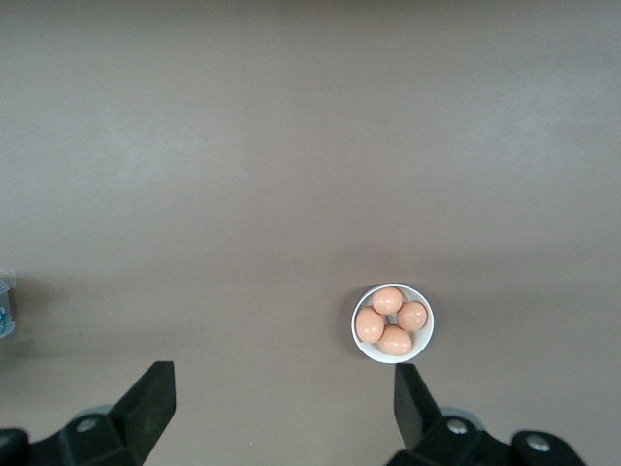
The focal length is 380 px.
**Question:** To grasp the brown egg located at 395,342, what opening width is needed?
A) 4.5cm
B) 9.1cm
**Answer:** A)

